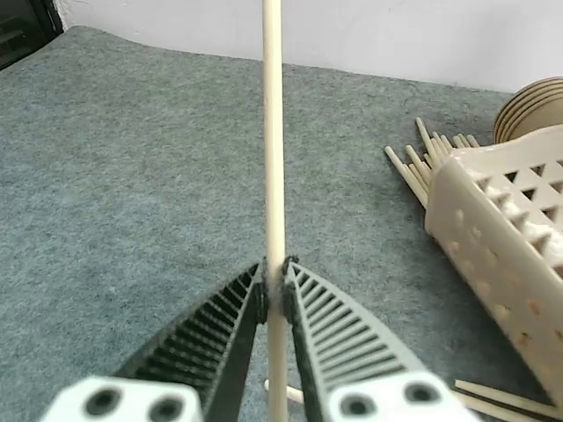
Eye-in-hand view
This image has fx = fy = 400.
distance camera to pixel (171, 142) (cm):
37.1
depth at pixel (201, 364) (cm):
8.9
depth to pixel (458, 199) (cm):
23.3
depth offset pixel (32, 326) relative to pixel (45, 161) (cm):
-11.2
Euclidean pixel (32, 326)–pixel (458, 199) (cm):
26.7
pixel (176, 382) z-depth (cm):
8.2
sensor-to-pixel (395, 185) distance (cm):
32.5
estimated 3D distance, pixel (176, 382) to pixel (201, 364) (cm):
0.8
